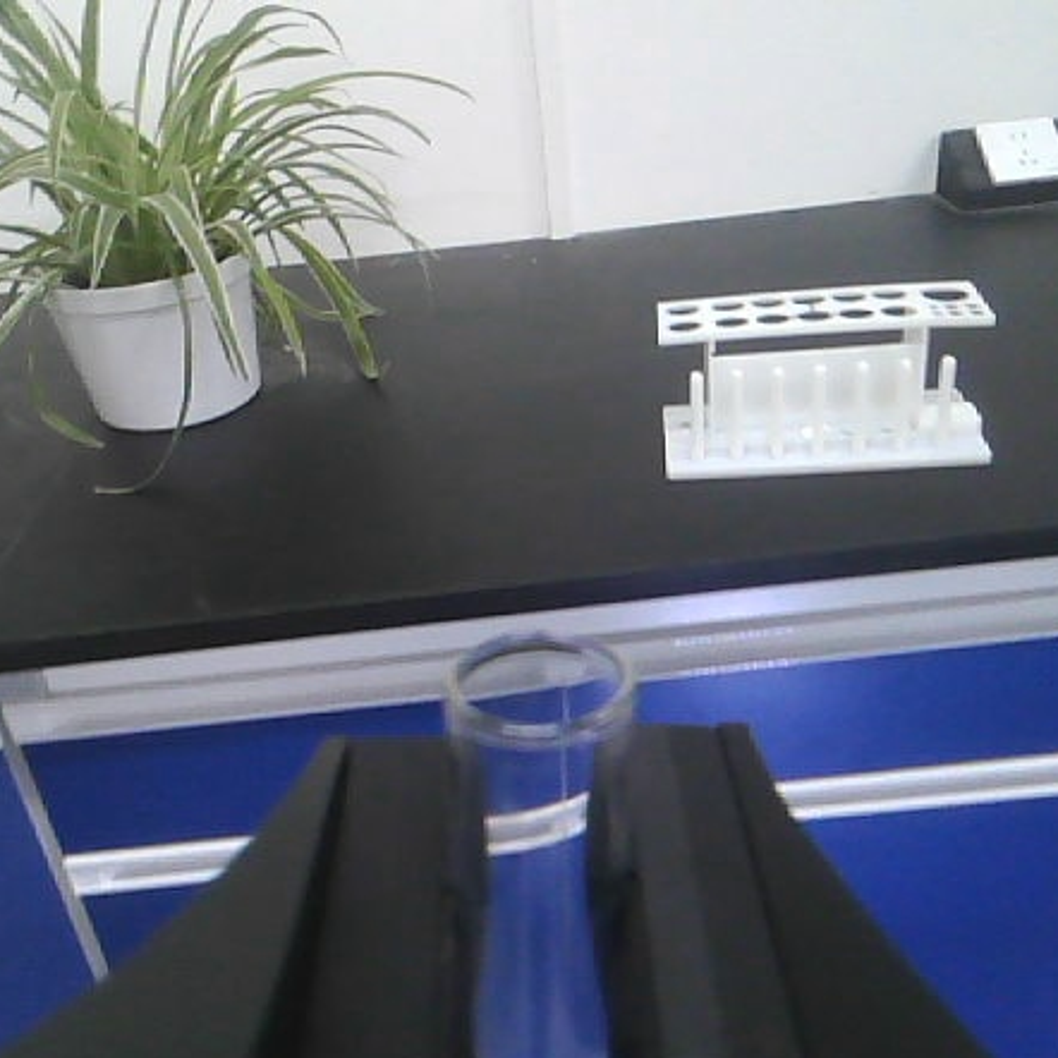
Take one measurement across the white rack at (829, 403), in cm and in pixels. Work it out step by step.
Actual size: about 12.7 cm
Endpoints: (824, 291), (833, 471)
Apparent size = sqrt((833 - 824)^2 + (471 - 291)^2) = 180 px
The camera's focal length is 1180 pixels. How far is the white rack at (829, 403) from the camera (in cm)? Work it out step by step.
Depth = focal length * actual size / apparent size = 1180 * 12.7 / 180 = 83.3 cm
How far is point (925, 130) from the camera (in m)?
1.33
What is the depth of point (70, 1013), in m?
0.07
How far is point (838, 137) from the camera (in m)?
1.32
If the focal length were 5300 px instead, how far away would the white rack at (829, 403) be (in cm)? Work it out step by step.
Depth = focal length * actual size / apparent size = 5300 * 12.7 / 180 = 373.9 cm
